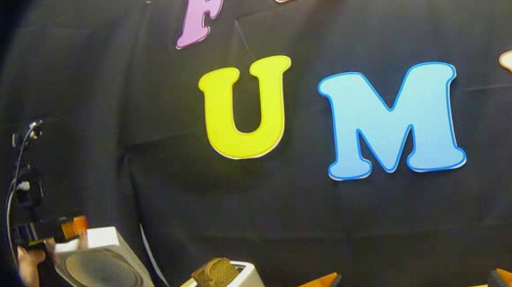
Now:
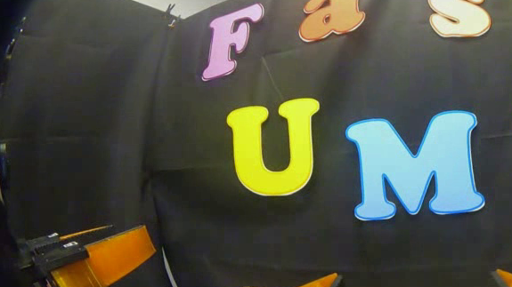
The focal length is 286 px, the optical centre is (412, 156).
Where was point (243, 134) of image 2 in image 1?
[214, 97]
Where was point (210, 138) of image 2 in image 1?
[182, 104]
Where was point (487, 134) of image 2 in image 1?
[468, 86]
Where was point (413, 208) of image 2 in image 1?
[390, 165]
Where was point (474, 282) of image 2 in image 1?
[456, 247]
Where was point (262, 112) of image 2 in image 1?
[233, 73]
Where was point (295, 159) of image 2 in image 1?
[266, 118]
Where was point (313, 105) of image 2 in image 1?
[285, 62]
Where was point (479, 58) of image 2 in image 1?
[459, 12]
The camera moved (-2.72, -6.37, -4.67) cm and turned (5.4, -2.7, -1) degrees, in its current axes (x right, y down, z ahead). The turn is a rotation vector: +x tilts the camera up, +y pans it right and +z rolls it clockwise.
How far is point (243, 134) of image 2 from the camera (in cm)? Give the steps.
Match in image 1: (214, 97)
Lens distortion: too large to triangulate
Depth by eye ~ 78.1 cm
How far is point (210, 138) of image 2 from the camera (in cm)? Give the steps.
Match in image 1: (182, 104)
Lens distortion: too large to triangulate
Depth by eye ~ 78.8 cm
